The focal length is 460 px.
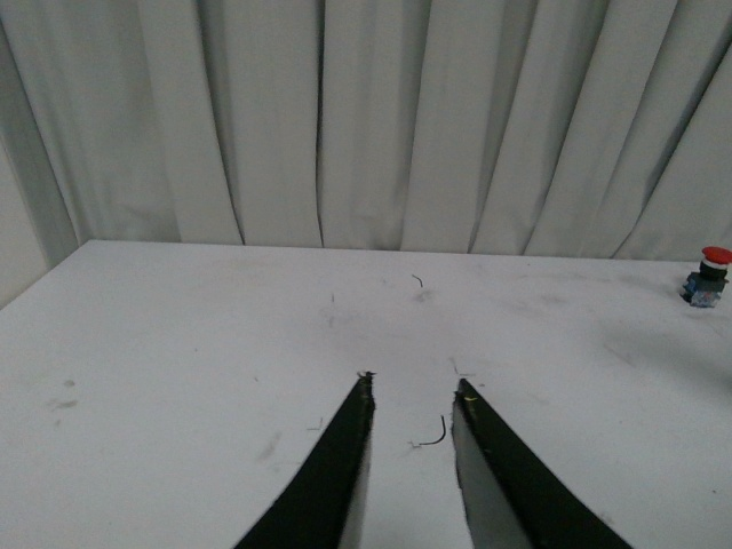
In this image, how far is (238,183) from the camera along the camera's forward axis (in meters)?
0.64

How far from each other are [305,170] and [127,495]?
42.9 cm

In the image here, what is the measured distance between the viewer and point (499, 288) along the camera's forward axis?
628mm

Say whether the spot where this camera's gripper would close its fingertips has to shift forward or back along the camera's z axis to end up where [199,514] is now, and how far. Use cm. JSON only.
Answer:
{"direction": "forward", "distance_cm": 23.7}

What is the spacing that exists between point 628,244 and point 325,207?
0.46m

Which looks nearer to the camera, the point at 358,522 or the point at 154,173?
the point at 358,522

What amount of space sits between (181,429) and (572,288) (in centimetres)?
52.2

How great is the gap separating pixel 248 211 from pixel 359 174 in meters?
0.17

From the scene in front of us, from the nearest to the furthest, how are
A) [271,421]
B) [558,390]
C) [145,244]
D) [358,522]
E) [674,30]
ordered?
[358,522]
[271,421]
[558,390]
[674,30]
[145,244]

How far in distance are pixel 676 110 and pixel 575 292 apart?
25.7 cm

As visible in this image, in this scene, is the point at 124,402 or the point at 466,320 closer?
the point at 124,402

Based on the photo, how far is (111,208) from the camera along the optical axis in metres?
0.68

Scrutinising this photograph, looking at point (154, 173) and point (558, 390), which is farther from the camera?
point (154, 173)

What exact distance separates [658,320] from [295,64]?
552mm

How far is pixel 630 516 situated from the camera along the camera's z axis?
351 millimetres

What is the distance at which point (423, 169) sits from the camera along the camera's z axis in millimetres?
616

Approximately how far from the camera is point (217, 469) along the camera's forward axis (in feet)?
1.22

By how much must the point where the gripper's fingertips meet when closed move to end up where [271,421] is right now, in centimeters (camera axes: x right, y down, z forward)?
(-9.6, 10.8, 31.6)

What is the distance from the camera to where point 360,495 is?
0.267 ft

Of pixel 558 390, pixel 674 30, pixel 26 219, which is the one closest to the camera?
pixel 558 390

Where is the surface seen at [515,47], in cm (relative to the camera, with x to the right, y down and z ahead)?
(17.5, -27.6, 53.5)

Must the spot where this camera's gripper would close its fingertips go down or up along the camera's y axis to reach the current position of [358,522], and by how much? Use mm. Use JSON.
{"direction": "down", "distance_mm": 23}

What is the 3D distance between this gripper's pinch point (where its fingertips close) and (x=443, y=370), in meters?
0.40

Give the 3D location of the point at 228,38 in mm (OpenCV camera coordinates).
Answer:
(-161, -281, 524)

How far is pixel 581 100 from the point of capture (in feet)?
1.81

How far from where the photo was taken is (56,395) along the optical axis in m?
0.44

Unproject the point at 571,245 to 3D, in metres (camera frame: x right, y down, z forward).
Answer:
(0.313, -0.054, 0.696)
